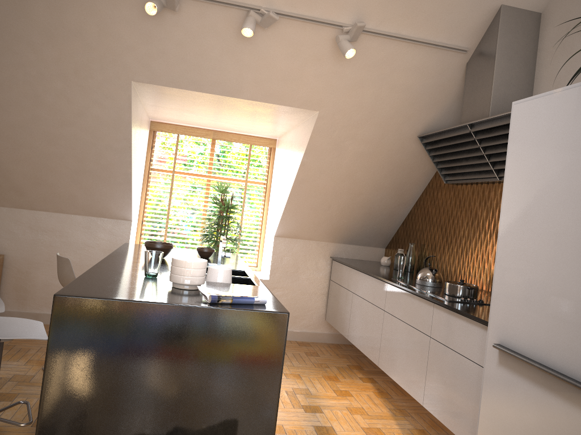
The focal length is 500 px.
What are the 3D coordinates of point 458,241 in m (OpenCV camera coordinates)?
(1.37, 0.37, 4.12)

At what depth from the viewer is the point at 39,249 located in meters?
4.86

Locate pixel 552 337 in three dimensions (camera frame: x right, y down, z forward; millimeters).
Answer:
(996, 537, 1909)

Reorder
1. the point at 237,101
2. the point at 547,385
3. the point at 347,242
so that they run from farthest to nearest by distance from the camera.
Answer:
the point at 347,242, the point at 237,101, the point at 547,385

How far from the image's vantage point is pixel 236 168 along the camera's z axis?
5.92 m

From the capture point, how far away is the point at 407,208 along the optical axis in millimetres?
5039

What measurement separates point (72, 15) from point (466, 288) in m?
3.16

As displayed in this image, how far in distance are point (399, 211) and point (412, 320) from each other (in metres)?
1.80

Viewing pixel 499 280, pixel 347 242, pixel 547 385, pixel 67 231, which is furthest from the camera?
pixel 347 242

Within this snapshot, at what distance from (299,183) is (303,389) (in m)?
1.81

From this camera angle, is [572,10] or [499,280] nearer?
[499,280]

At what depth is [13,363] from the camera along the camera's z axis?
3738 mm

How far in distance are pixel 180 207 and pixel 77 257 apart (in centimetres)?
128

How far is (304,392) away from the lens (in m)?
3.86

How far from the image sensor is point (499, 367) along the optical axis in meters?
2.20

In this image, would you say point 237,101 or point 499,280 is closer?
point 499,280

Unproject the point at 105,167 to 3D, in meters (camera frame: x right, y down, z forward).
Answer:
(-1.63, -0.25, 4.43)

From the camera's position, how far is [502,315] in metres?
2.22

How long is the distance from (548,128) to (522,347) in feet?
2.98

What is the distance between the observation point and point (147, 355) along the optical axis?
7.02 feet

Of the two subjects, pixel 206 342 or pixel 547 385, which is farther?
pixel 206 342

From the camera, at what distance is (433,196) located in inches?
182

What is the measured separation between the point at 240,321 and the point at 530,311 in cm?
121
